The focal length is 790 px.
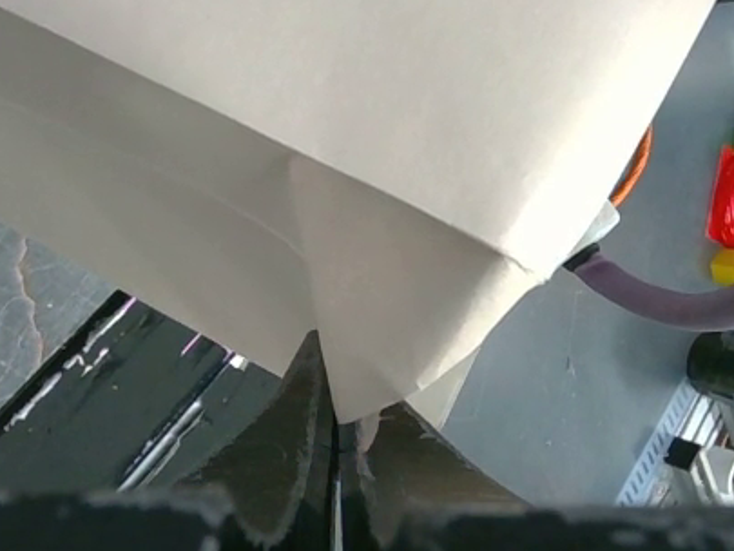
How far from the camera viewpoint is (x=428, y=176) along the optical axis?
0.089 meters

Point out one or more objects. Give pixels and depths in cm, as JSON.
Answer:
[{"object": "paper bag", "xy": [292, 22], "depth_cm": 8.9}]

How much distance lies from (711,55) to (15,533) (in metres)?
0.749

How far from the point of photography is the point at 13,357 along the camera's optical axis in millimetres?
316

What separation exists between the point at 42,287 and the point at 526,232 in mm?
275

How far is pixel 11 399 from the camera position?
1.051 ft

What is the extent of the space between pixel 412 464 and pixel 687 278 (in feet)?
2.297

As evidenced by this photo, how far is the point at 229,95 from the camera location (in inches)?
3.55

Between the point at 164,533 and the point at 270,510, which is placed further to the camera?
the point at 270,510

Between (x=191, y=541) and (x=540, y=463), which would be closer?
(x=191, y=541)

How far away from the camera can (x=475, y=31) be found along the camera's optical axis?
0.295ft

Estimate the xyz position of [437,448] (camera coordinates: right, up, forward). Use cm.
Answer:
(0.8, -1.9, 8.8)

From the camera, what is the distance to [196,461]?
0.381 metres

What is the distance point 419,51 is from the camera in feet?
0.294

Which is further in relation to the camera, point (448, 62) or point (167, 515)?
point (448, 62)

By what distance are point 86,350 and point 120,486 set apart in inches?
2.60

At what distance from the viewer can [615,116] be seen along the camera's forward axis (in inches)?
3.66

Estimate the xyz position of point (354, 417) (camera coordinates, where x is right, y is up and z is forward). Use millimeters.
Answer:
(-2, -18, 99)
